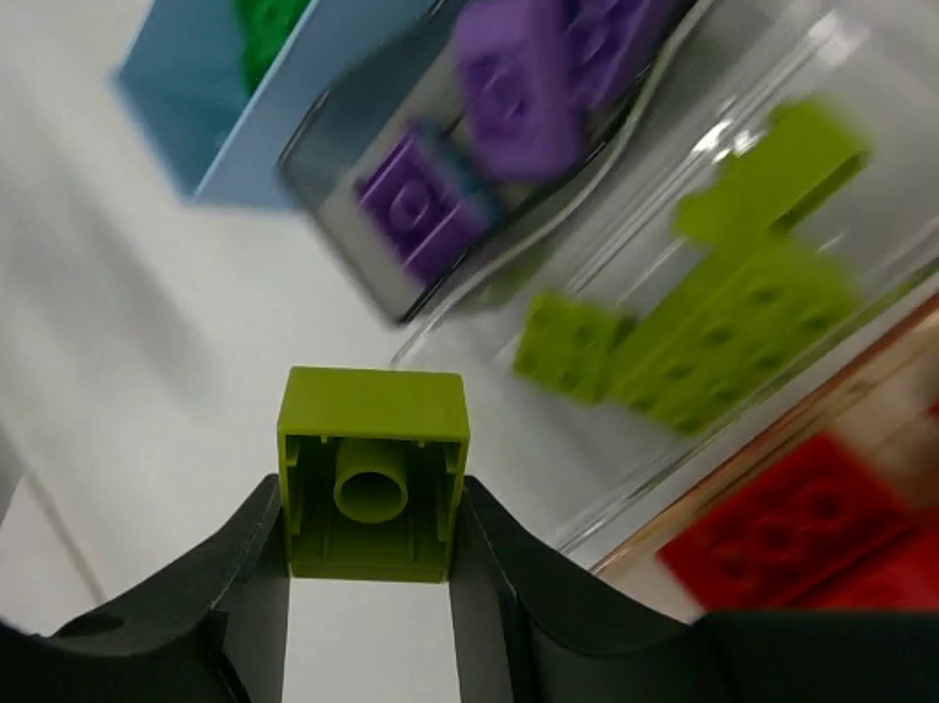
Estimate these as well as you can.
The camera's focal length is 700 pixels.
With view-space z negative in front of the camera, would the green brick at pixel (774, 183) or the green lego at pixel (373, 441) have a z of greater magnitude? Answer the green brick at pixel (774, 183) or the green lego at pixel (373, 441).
The green brick

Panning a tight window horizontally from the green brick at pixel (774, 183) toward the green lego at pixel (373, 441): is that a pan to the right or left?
Left

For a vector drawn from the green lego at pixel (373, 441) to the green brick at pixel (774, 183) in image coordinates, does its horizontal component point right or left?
Right

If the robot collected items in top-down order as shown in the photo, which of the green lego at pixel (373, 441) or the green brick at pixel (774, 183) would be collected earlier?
The green brick

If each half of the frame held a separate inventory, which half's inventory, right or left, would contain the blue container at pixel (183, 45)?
Left

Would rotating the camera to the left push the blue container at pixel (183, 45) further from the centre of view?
No

